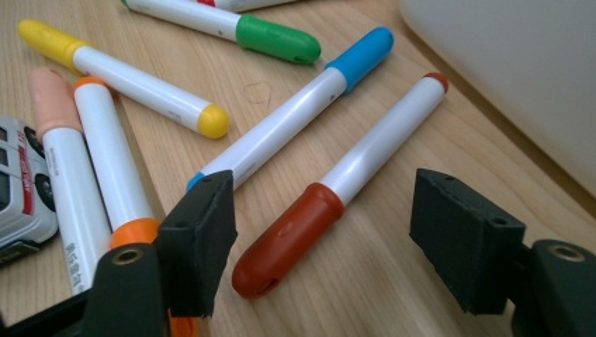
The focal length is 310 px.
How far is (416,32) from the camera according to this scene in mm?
173

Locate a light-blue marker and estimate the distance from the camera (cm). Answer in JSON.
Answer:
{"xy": [295, 117], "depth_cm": 13.6}

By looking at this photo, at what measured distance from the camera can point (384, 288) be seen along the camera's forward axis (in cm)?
11.1

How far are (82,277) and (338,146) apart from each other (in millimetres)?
109

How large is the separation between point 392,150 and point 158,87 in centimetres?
11.0

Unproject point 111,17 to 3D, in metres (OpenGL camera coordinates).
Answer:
(-0.117, 0.096, -0.191)

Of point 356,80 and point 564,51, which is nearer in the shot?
point 564,51

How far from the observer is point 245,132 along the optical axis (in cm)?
14.6

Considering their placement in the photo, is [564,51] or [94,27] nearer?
[564,51]

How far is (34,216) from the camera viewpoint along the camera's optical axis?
106mm

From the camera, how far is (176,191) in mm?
129

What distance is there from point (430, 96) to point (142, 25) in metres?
0.173

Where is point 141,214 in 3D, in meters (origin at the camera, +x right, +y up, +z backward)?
(-0.056, -0.016, -0.109)

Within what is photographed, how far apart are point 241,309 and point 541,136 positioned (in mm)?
141

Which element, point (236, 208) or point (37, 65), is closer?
point (236, 208)

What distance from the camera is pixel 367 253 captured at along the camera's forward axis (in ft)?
0.384

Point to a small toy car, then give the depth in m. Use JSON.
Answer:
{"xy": [21, 190], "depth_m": 0.106}

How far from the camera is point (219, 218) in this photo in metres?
0.077

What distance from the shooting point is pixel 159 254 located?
6.4 cm
